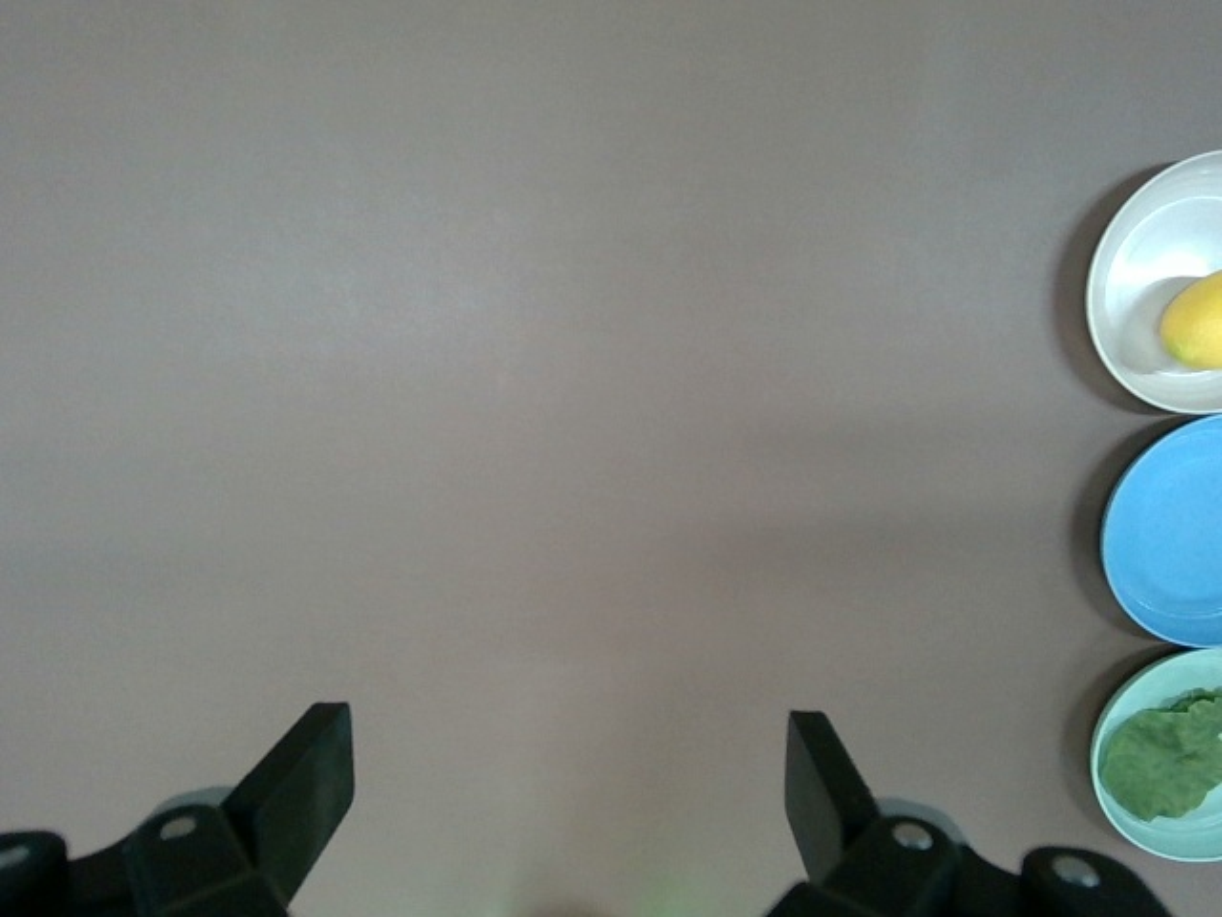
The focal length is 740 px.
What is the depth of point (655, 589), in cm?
63.3
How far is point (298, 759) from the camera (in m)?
0.126
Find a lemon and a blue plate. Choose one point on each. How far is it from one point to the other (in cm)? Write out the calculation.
Lemon: at (1190, 329), depth: about 54.2 cm
Blue plate: at (1165, 511), depth: about 61.3 cm
Gap in the image plane: about 14.3 cm
Depth gap = 61.3 - 54.2 = 7.1 cm
Total distance = sqrt(gap in the image plane^2 + depth gap^2) = sqrt(14.3^2 + 7.1^2) = 16.0 cm
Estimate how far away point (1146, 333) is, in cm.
58.8
